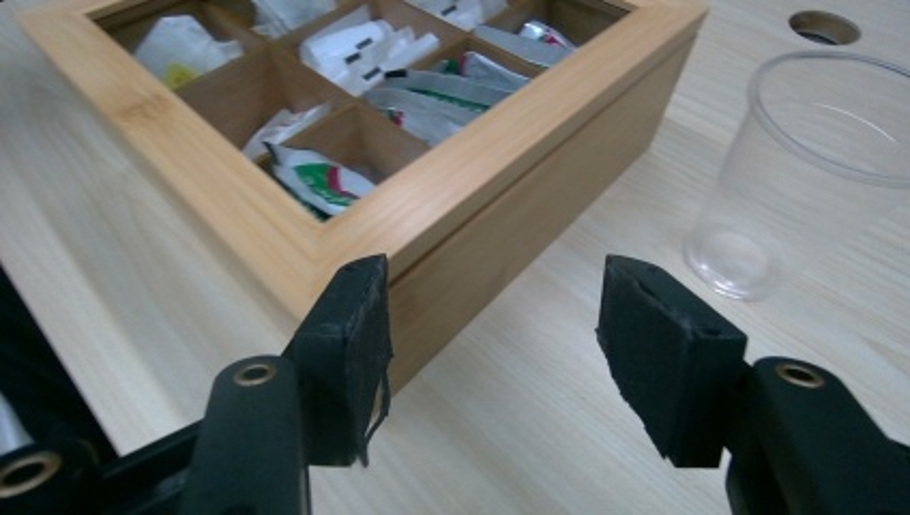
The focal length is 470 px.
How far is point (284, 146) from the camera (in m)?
0.180
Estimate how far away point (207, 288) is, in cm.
23.6
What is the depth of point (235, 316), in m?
0.227
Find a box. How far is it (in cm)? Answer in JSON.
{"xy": [475, 198], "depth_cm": 15.2}
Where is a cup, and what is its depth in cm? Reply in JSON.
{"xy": [814, 179], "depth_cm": 15.5}
